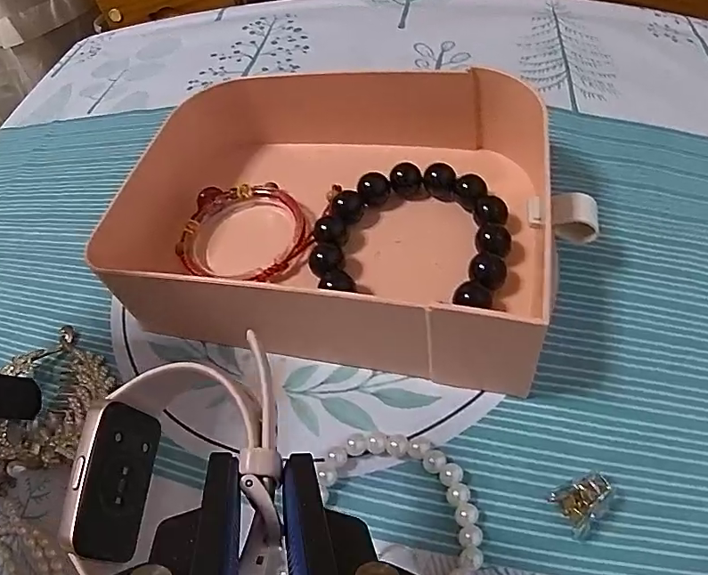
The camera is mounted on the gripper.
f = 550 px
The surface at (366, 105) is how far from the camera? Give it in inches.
The depth is 10.2 in.

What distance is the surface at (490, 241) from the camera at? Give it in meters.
Close to 0.214 m.

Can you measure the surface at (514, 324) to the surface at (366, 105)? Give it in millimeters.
Roughly 150 mm.

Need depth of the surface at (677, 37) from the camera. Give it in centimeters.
Close to 31.7 cm.

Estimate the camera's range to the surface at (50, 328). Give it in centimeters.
Looks like 24.5 cm.

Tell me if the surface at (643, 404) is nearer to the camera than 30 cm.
yes

